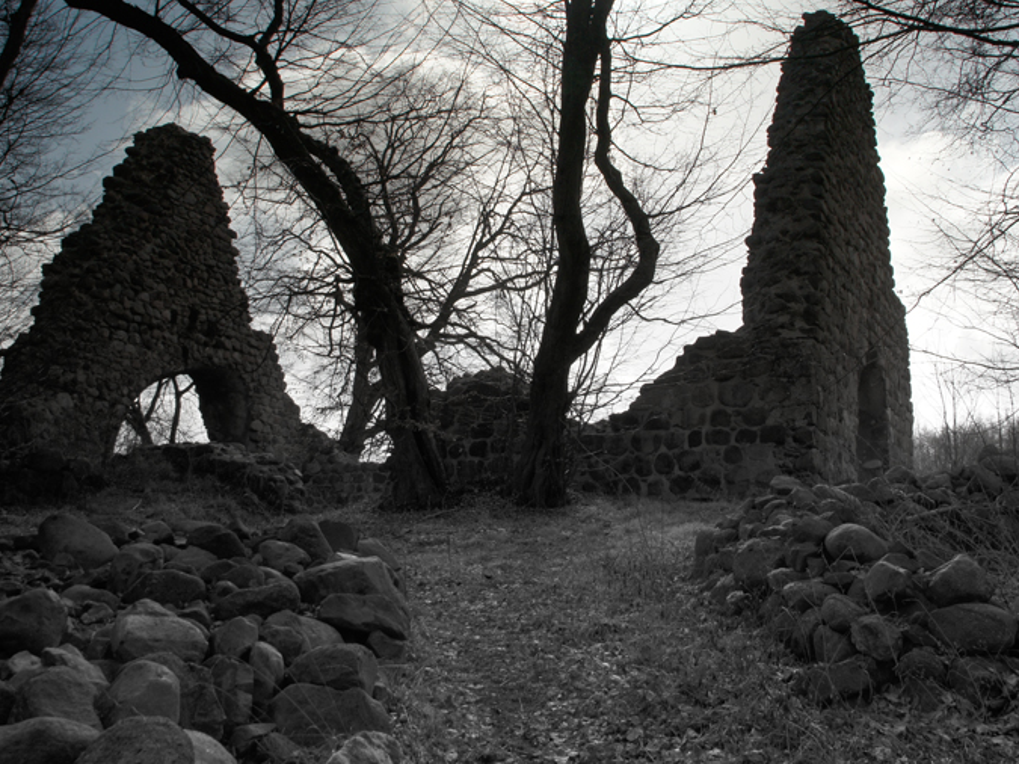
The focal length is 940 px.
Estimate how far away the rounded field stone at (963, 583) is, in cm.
302.9
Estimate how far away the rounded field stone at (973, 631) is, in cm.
283.0
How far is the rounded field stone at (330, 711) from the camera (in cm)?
266.0
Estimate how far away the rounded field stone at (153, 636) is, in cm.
290.4
